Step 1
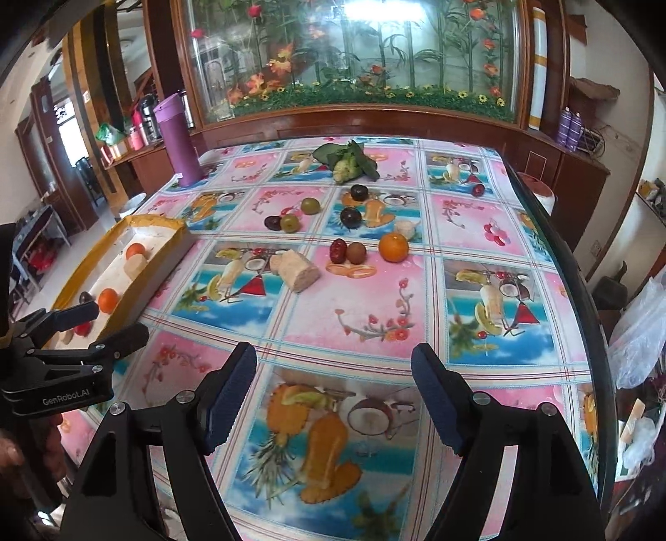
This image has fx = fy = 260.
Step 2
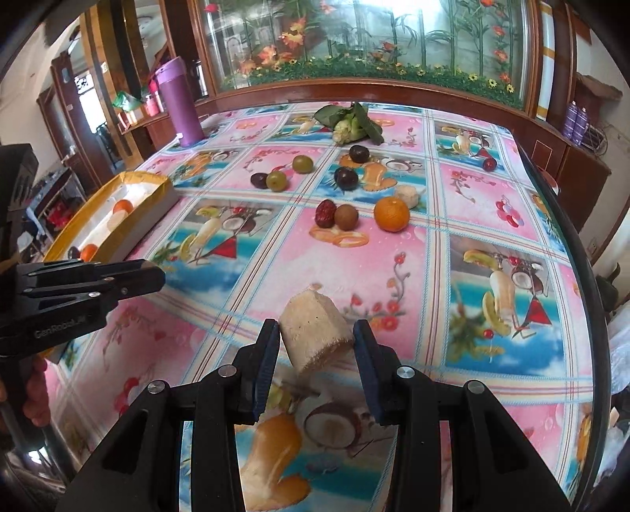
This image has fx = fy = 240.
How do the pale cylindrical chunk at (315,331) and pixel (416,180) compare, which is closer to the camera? The pale cylindrical chunk at (315,331)
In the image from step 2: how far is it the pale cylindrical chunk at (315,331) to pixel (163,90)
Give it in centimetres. Approx. 56.8 centimeters
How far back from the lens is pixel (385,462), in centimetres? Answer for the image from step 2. Approx. 9.7 centimeters
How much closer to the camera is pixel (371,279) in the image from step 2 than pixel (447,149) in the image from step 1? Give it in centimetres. 26.0 centimeters
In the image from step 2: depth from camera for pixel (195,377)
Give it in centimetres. Approx. 14.1 centimeters
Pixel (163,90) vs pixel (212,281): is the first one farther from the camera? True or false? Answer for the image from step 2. True
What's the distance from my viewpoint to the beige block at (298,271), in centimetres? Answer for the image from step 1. Approx. 23.6 centimeters
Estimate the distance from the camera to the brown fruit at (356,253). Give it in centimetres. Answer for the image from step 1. Approx. 26.2 centimeters
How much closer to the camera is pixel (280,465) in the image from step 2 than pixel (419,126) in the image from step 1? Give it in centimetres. 91.6 centimeters
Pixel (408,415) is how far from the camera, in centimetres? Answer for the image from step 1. Approx. 16.4 centimeters
